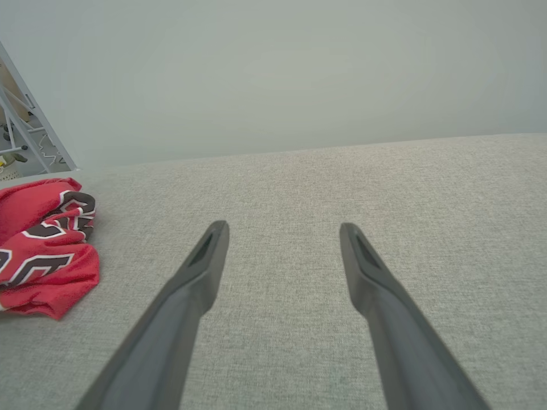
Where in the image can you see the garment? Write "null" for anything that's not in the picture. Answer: 17,245
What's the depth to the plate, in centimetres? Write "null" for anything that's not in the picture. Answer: null
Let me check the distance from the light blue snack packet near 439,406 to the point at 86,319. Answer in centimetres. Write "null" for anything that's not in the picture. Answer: null
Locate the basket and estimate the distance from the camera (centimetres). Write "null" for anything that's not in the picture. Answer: null
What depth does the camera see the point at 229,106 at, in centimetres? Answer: 59.6 cm
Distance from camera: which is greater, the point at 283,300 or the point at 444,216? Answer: The point at 444,216
